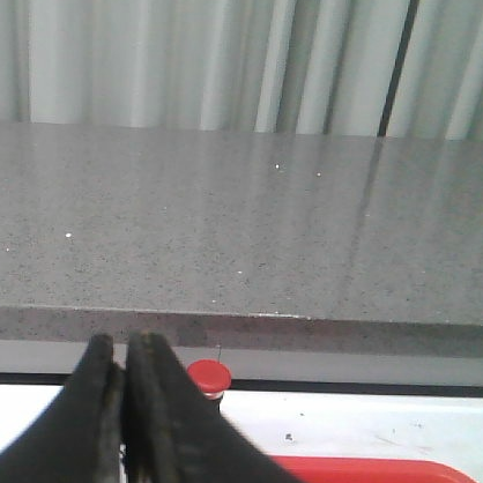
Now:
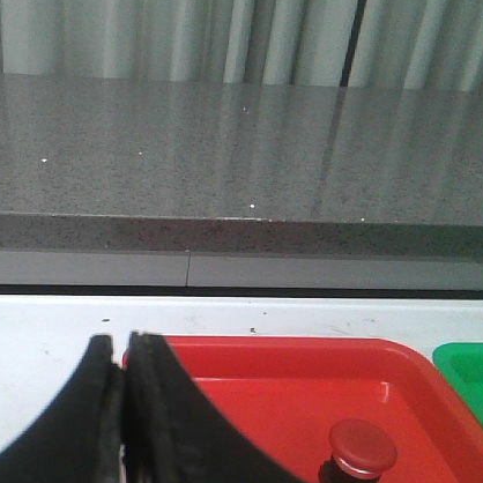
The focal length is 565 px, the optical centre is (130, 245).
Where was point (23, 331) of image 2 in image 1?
hidden
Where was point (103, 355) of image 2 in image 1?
on the gripper
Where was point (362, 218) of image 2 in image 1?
[409, 316]
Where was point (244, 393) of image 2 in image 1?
out of view
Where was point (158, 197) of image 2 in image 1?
[188, 284]
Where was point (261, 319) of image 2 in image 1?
[298, 422]
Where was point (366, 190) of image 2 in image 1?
[412, 276]
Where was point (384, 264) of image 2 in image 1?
[433, 362]
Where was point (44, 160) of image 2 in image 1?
[68, 235]
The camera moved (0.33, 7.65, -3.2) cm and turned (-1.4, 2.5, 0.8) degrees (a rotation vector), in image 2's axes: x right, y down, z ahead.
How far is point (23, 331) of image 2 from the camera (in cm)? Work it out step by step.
Match in image 1: hidden, so can't triangulate
Depth by eye ≈ 54.6 cm
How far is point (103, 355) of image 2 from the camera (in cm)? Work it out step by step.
Match in image 1: it moves with the camera, so can't triangulate
Depth by eye ≈ 11.2 cm
